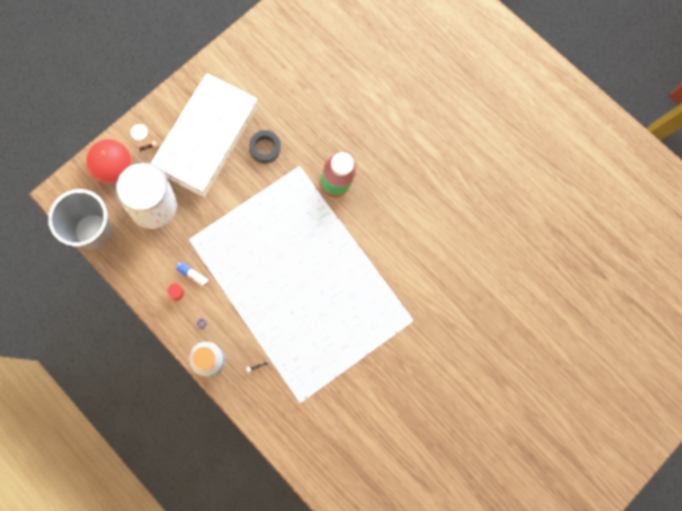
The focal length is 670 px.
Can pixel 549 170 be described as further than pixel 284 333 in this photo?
Yes

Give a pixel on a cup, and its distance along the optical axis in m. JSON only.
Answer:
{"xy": [80, 220], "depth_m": 0.998}

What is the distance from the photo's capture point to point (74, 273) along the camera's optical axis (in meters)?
1.870

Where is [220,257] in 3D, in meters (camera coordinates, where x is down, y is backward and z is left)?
(0.004, -1.020, 0.188)

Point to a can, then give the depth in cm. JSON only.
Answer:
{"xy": [146, 195], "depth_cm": 91.4}

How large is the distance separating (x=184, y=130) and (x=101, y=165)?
138 millimetres

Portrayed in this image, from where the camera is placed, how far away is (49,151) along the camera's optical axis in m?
1.927

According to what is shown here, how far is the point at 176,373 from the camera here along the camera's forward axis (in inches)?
73.10

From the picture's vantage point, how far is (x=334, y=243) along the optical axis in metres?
1.048

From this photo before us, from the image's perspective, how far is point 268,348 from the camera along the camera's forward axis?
39.54 inches

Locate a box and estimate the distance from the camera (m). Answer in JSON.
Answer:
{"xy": [206, 135], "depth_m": 1.014}

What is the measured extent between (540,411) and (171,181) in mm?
656

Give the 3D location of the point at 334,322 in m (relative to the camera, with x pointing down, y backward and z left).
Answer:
(0.100, -1.025, 0.012)

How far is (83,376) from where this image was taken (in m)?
1.822

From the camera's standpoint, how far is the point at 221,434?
1843mm

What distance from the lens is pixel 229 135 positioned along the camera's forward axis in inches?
40.09

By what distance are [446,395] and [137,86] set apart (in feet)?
4.758

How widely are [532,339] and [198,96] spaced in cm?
63.4
